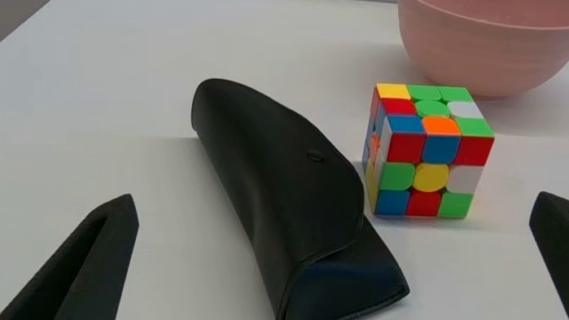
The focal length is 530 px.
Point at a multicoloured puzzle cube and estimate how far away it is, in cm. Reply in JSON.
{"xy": [429, 136], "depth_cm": 26.3}
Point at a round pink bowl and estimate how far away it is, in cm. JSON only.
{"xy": [491, 52], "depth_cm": 35.2}
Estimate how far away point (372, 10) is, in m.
0.56
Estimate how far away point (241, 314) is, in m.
0.24
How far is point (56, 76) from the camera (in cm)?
40.3
